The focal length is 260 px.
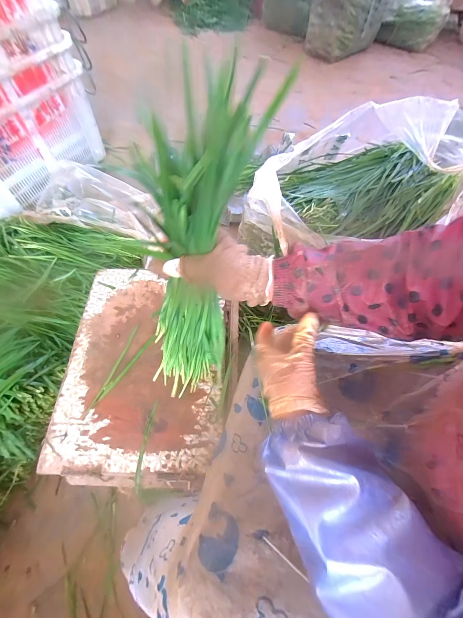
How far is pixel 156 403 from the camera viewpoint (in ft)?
1.640

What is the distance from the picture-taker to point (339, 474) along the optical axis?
0.715 feet

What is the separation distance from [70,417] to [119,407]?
0.084 meters

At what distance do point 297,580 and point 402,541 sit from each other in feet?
0.392

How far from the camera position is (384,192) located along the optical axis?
632 millimetres

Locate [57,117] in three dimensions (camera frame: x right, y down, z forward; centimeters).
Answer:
(-60.8, -67.0, 92.2)

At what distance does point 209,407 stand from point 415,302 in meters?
0.376

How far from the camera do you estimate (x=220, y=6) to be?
1623 mm

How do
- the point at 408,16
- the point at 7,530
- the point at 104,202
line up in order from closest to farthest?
the point at 7,530 → the point at 104,202 → the point at 408,16

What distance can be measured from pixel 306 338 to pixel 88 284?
0.709 m

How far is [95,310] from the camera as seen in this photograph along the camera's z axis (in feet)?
1.899

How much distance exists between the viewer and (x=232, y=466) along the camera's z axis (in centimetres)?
34.8

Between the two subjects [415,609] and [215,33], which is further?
[215,33]

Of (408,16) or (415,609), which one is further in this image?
(408,16)

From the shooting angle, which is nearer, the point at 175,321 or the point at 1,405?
the point at 175,321

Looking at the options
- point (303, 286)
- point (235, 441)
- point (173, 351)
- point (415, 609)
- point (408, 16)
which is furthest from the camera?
point (408, 16)

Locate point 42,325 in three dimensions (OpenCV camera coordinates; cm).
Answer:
(-50.1, 4.3, 69.8)

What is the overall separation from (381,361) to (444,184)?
21.50 inches

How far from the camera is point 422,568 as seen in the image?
7.46 inches

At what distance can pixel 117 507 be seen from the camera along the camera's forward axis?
63.7 cm

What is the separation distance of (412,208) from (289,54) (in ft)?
5.793

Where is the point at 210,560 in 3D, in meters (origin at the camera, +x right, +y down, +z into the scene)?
(-0.022, 0.256, 0.269)

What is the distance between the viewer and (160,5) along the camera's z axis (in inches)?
67.13
